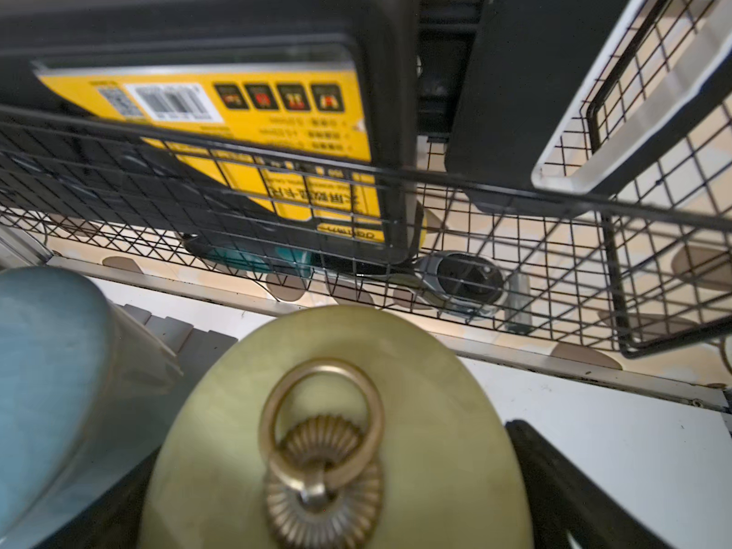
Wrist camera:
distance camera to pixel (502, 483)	6.5 centimeters.
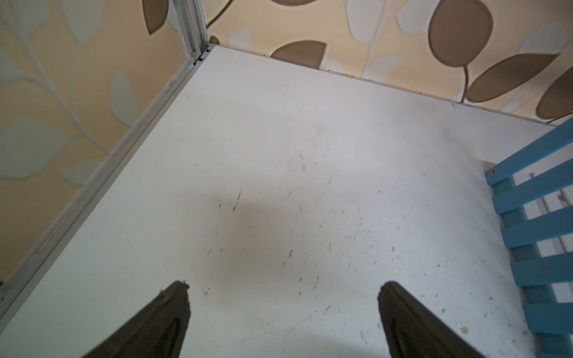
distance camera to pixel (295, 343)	16.4 centimeters.
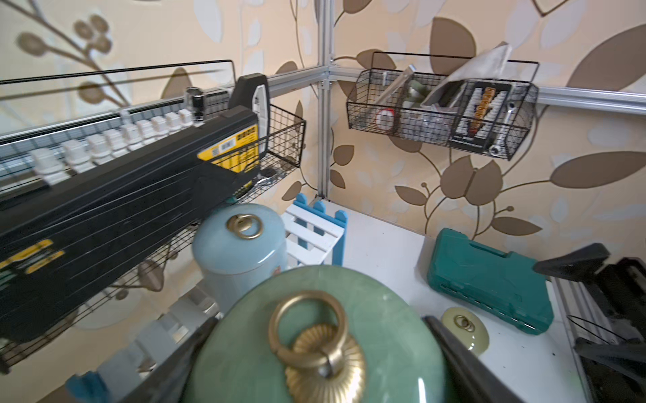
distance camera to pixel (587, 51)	42.8 centimeters.
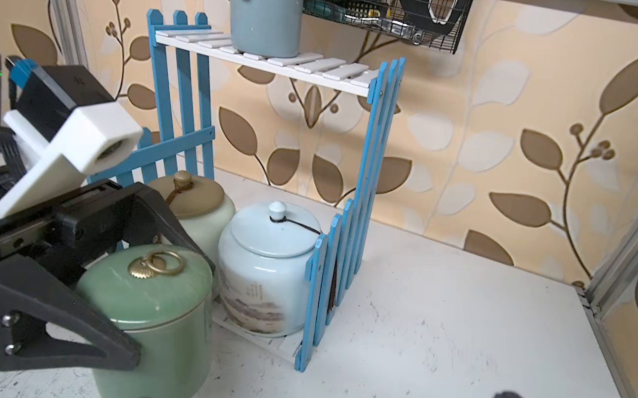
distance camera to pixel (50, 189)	19.9 centimeters.
